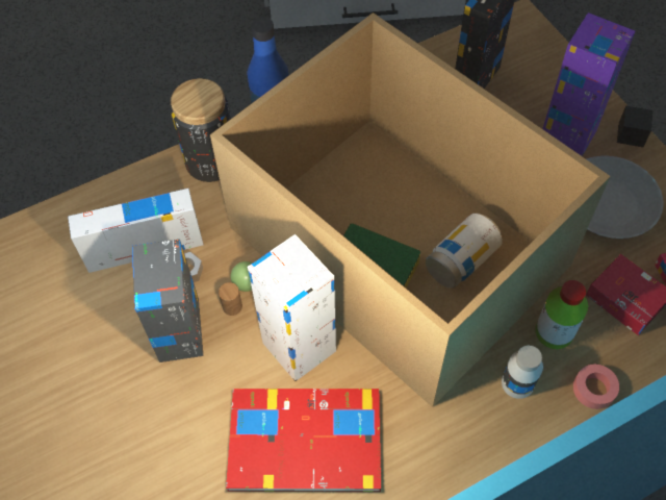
| more distant of pixel 170,136 / the jar @ 463,250 | Pixel 170,136 |
| the cylinder @ 230,299 z-depth | 1.18 meters |
| the box @ 483,39 z-depth | 1.29 meters |
